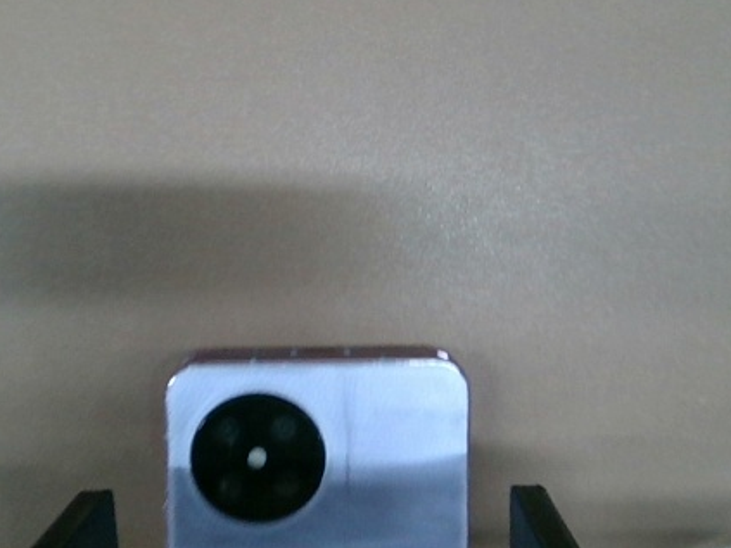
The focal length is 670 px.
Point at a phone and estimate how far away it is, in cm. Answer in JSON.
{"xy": [317, 476], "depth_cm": 16.2}
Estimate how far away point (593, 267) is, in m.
0.181
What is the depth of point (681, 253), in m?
0.182
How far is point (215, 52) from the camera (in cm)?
17.2
